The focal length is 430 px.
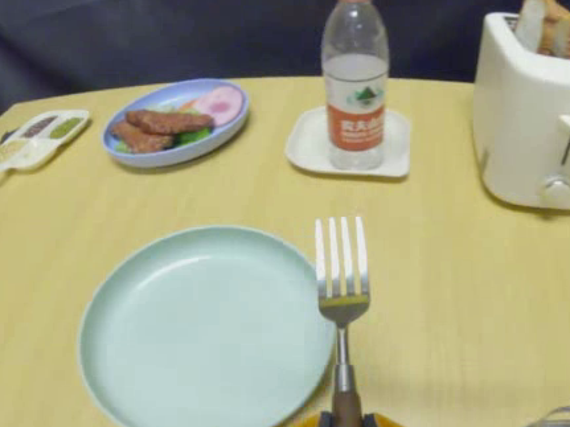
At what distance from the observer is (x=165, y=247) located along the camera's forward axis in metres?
0.377

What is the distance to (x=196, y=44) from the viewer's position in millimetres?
758

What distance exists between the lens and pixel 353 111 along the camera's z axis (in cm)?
40.0

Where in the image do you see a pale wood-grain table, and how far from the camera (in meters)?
[505,307], 0.305 meters

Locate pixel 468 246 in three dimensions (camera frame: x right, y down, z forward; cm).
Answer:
(16.6, 3.4, 36.1)

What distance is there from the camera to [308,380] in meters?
0.274

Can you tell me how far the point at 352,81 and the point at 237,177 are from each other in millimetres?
186

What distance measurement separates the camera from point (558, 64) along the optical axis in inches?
11.25

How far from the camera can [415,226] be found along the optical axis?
0.391 metres

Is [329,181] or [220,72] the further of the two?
[220,72]

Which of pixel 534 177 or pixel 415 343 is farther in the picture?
pixel 534 177

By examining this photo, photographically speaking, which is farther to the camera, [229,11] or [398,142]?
[229,11]

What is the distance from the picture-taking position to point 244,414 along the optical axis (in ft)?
0.865

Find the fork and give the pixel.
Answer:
[343,280]

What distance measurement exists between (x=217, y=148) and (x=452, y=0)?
1.654 feet

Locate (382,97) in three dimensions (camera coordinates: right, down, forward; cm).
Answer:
(9.2, -13.2, 39.6)

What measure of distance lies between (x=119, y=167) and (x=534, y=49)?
1.703 feet

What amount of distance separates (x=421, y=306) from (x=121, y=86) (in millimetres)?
802

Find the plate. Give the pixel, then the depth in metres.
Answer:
(201,333), 0.323 metres

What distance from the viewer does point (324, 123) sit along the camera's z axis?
1.772 ft
